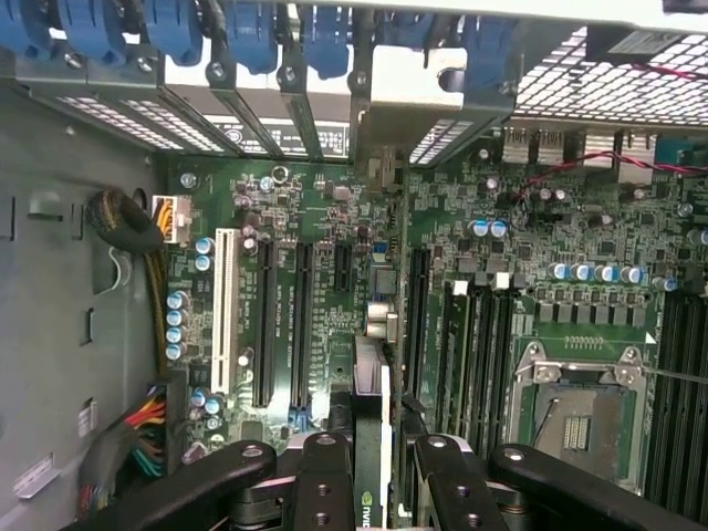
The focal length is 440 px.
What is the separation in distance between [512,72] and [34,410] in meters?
0.190

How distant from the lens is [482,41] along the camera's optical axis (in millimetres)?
109

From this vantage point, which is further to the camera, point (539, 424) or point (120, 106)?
point (539, 424)

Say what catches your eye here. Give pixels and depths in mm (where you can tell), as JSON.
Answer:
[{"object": "graphics card", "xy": [372, 376]}, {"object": "empty processor socket", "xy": [580, 425], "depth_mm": 243}]

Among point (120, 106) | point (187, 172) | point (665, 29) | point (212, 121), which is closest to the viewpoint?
point (665, 29)

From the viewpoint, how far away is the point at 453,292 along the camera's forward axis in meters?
0.220

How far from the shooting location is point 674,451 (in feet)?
0.803

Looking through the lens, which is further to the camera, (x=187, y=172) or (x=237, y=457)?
(x=187, y=172)

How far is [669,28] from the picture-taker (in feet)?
0.281

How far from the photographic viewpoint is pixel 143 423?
0.667 feet

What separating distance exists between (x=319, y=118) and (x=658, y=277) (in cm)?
21.0

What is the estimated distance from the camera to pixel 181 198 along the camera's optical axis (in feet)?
0.719

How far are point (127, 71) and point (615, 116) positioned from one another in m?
0.191

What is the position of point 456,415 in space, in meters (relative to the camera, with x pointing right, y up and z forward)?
(0.057, -0.080, 0.241)

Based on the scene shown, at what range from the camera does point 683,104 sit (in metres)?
0.167

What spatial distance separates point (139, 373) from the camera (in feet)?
0.732

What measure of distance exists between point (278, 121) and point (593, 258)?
185 millimetres

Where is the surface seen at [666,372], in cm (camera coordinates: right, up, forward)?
(16.3, -5.3, 22.3)
